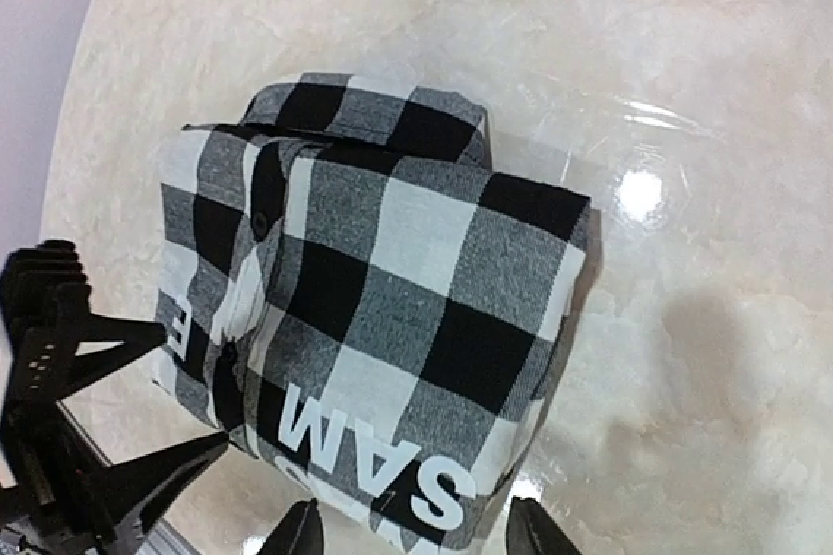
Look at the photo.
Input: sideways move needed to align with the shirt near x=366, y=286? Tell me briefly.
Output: Maybe 19mm to the left.
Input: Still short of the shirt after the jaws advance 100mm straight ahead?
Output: Yes.
